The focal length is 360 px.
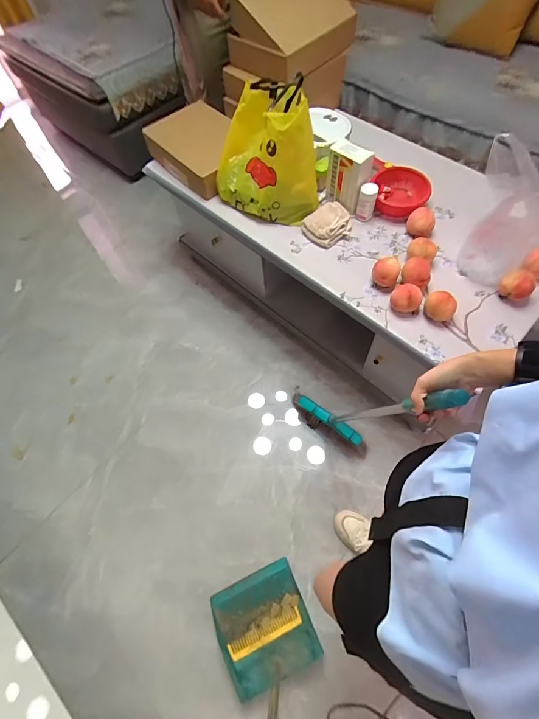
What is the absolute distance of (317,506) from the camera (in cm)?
116.3

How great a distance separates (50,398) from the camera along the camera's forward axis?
1370 mm

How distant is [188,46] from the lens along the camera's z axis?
1.186m

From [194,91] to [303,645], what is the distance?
1.820 meters

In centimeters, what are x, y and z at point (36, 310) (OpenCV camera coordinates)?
(-110.1, -23.2, 168.2)

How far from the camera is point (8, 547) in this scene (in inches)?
45.23

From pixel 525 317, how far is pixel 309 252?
0.593m

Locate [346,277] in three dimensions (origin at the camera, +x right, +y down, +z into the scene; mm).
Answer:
(212, -225, 977)

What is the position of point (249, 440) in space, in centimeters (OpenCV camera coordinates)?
(-7.3, 28.9, 127.2)

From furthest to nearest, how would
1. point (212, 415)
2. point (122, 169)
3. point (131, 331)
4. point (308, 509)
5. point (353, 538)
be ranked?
point (122, 169) → point (131, 331) → point (212, 415) → point (308, 509) → point (353, 538)

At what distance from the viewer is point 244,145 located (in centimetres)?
105.5

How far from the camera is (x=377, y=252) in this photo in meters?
1.042

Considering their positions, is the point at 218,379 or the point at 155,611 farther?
the point at 218,379

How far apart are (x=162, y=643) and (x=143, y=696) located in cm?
11.7

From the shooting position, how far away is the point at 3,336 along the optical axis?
165.6cm

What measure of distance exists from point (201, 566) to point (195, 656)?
0.223 meters

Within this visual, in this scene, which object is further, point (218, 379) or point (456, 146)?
point (456, 146)

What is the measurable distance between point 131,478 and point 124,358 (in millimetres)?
506

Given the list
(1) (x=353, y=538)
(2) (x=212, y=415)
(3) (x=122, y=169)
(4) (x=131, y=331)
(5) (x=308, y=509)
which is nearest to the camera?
(1) (x=353, y=538)

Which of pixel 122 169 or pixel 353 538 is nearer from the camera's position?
pixel 353 538

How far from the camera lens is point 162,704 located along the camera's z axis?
0.950m

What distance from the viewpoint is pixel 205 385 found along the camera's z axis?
53.05 inches

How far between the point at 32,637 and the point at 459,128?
236.9 centimetres
